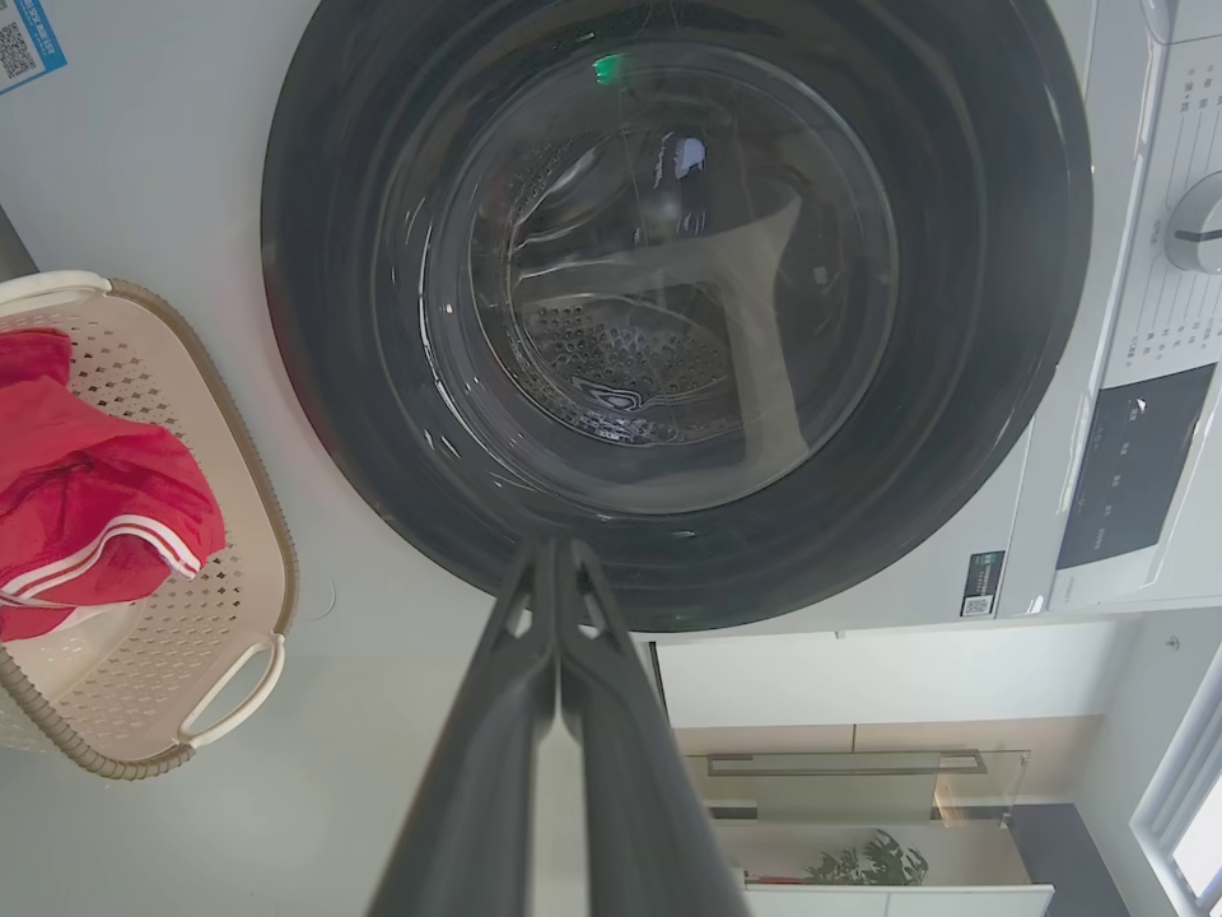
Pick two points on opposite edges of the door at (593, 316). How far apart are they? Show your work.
True size ≈ 37.0 cm
Edges: (273, 316), (1074, 316)
Size in pixels = 1074 - 273 = 801 px
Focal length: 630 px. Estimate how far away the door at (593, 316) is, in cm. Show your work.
Distance from the camera = focal length * true size / size in pixels = 630 * 37.0 / 801 = 29.1 cm
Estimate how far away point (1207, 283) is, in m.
0.274
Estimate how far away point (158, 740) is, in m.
0.348
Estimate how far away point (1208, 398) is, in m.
0.311
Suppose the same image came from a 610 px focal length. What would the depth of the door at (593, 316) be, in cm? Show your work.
Distance from the camera = focal length * true size / size in pixels = 610 * 37.0 / 801 = 28.2 cm
